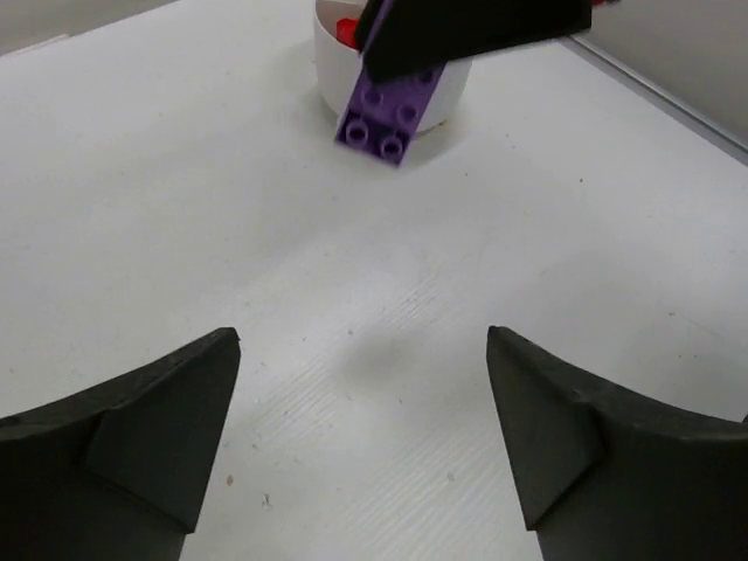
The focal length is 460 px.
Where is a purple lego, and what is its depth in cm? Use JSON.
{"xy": [382, 116], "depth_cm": 19.6}
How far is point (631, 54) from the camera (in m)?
0.57
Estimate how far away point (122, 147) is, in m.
0.42
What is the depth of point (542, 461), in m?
0.10
